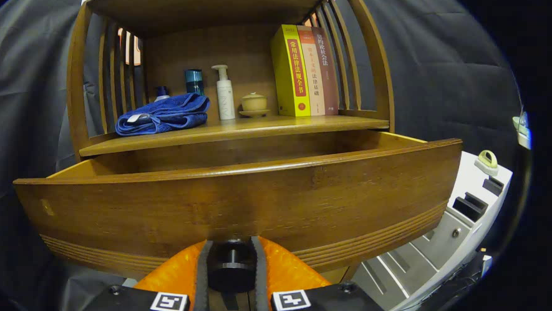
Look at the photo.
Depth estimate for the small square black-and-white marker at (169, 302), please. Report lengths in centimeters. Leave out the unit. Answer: 5.1
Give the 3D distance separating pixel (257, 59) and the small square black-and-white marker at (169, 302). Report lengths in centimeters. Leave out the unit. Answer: 82.6
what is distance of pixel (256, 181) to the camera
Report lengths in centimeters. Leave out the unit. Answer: 12.4
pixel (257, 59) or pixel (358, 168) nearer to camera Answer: pixel (358, 168)
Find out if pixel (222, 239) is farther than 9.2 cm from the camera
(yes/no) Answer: Yes.
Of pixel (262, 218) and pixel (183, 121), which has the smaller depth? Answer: pixel (262, 218)
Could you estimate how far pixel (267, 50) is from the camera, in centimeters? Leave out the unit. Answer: 70.8
